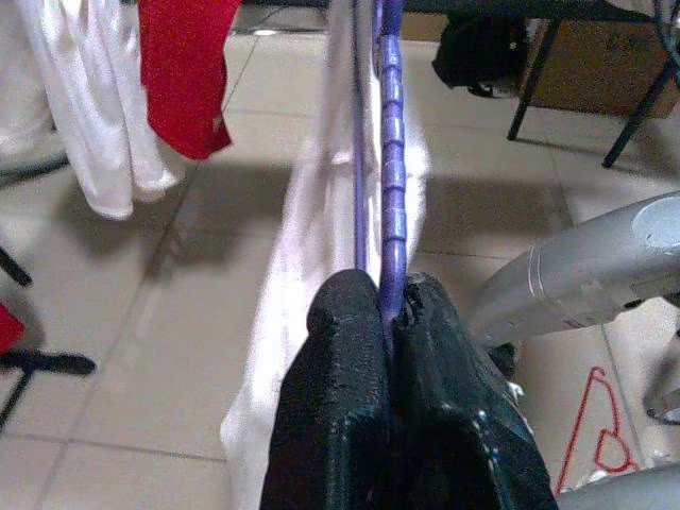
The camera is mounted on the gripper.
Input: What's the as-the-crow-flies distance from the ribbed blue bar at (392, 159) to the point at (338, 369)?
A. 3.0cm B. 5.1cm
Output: B
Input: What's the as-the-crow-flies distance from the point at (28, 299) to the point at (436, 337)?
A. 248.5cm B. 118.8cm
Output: B
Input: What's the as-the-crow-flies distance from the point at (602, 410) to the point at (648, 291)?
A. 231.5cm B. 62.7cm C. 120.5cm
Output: B
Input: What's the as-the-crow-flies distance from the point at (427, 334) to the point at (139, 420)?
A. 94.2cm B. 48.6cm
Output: A
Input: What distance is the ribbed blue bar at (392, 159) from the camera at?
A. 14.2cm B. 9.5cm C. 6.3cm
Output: B
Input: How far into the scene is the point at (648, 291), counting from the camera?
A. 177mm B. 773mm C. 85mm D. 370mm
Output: D
